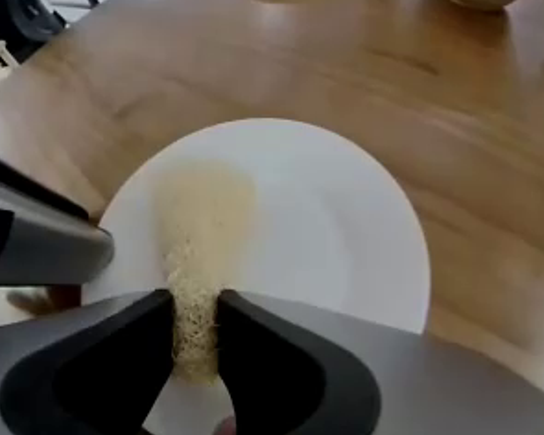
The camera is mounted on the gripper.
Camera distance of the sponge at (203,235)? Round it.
The camera is 11cm from the sponge at (203,235).
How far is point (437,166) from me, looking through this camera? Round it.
Estimated at 14cm.
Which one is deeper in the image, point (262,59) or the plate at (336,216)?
It would be point (262,59).
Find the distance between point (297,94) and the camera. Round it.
Its depth is about 17cm.
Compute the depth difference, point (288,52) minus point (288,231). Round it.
5cm farther.
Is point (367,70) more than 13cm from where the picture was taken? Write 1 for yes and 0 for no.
1
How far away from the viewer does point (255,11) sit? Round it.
About 21cm.
